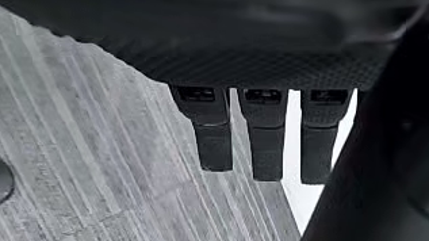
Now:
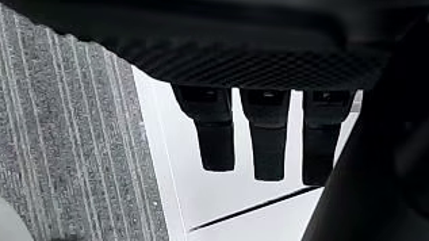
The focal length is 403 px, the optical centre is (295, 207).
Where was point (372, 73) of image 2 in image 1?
on the gripper
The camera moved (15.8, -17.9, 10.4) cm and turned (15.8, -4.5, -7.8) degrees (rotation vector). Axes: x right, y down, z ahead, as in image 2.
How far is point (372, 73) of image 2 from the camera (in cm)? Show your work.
Same point in image 1: it moves with the camera, so can't triangulate
Depth by eye ≈ 7.9 cm
